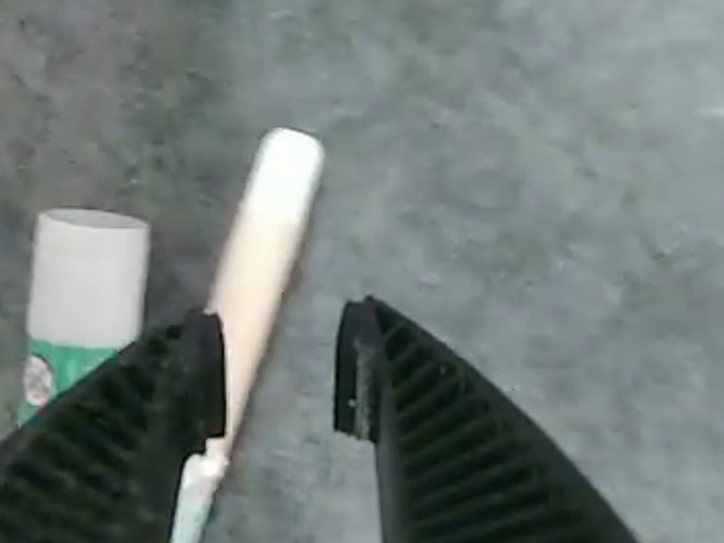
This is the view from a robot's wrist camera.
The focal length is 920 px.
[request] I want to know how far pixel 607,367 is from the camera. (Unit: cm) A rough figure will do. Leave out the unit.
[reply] 18
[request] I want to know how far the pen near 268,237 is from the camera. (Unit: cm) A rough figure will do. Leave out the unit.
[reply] 17
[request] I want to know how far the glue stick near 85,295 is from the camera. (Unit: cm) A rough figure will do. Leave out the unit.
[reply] 16
